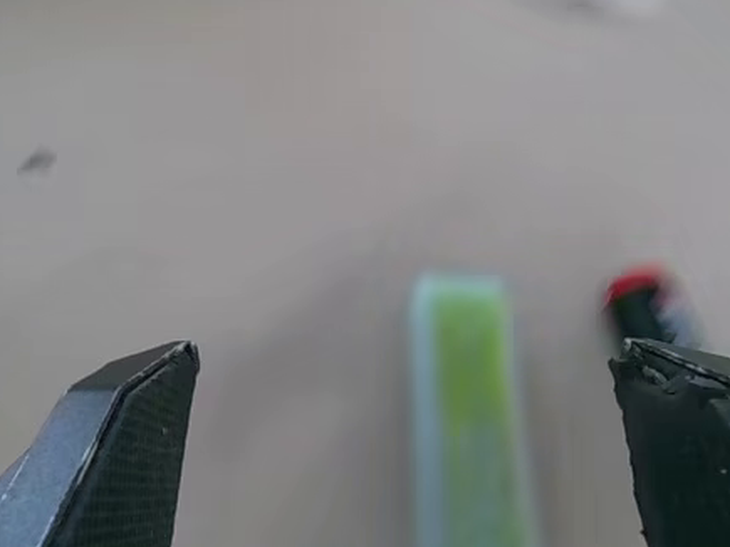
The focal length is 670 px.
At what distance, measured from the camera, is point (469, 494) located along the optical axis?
0.476 ft

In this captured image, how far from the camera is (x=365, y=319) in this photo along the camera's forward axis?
16.8 centimetres

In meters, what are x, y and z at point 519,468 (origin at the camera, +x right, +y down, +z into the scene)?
(0.035, 0.045, 0.150)

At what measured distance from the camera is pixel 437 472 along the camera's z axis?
0.15m

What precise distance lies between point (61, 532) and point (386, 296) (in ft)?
0.40

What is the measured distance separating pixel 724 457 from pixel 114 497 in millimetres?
65

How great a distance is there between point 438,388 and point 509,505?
0.102ft

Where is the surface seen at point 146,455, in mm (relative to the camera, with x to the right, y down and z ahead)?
(-26, 22, 78)

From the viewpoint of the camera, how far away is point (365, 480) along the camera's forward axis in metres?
0.14

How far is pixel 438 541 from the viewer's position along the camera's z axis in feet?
0.45

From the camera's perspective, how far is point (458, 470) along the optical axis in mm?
148

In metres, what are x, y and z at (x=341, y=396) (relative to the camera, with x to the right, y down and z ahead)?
(-0.006, 0.029, 0.153)

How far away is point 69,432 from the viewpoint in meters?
0.07

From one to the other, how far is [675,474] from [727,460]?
0.01 metres

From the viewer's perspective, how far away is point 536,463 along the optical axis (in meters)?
0.15

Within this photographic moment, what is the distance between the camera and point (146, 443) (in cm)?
7.8

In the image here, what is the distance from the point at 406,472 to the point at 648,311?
0.262 feet

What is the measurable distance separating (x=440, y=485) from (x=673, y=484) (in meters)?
0.07
